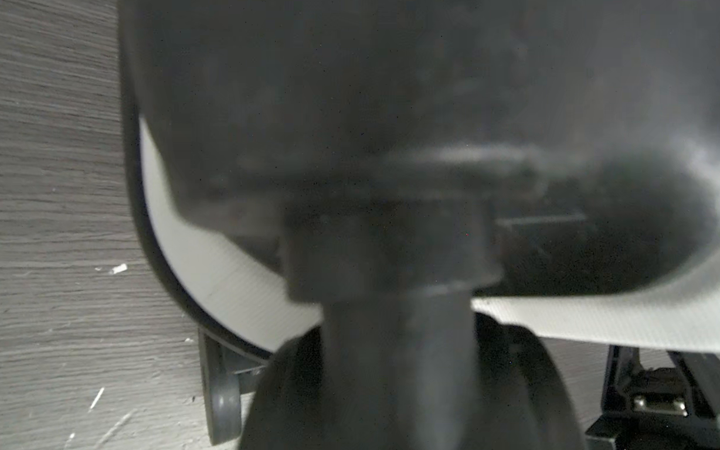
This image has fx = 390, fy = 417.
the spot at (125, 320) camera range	213 mm.
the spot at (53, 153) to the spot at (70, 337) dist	82 mm.
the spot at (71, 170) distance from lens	209 mm.
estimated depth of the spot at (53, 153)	206 mm.
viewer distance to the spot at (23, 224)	200 mm.
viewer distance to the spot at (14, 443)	195 mm.
